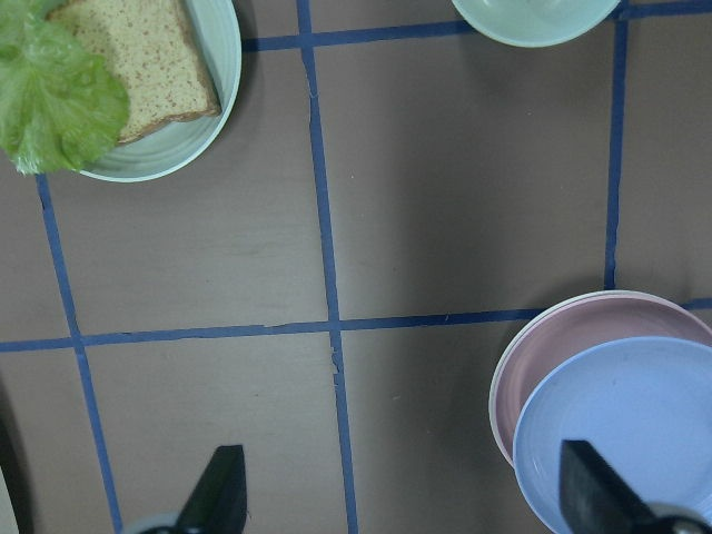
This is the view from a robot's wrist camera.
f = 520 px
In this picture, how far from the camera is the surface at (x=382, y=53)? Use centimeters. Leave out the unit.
41.4
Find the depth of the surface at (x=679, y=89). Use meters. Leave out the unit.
0.410
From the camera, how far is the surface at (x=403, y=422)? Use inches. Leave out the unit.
19.3
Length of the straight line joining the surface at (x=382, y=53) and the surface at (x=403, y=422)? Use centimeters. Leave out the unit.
32.8
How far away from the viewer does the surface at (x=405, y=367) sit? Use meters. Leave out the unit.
0.478
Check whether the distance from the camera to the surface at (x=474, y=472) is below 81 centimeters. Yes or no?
Yes
